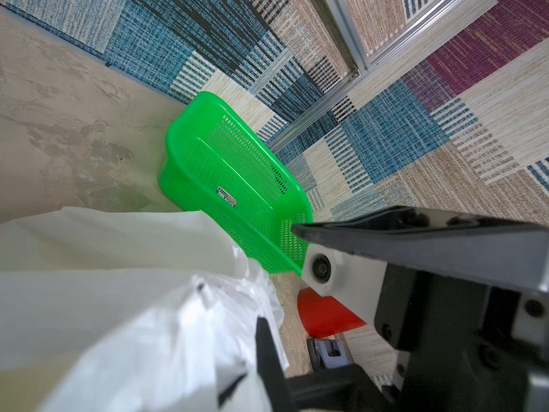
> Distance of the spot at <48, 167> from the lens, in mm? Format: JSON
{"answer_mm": 266}
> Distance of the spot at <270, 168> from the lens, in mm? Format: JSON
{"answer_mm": 593}
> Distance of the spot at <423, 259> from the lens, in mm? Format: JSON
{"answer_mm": 80}
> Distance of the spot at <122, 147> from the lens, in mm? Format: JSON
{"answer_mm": 363}
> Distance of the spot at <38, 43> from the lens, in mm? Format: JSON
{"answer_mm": 326}
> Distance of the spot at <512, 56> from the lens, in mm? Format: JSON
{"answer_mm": 527}
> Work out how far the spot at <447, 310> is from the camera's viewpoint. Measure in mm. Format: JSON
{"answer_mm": 111}
